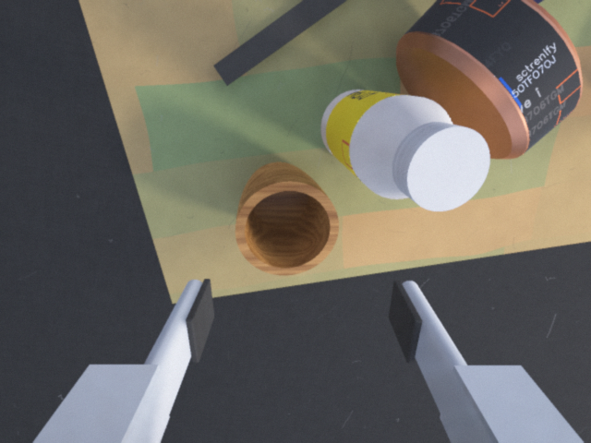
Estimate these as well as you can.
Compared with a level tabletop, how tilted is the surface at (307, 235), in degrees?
~86°
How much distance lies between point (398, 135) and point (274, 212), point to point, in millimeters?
~112 mm
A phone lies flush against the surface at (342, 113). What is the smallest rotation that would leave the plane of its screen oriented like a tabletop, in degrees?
~90°
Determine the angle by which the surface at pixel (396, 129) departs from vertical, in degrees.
~24°
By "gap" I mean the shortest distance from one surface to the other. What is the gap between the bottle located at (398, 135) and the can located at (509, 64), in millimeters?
~14 mm
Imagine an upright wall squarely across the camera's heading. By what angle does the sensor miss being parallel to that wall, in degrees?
~64°
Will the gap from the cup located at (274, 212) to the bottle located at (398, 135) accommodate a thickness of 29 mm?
Nope
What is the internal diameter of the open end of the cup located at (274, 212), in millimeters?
~45 mm
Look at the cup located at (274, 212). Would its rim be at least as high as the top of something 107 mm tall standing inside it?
Nope
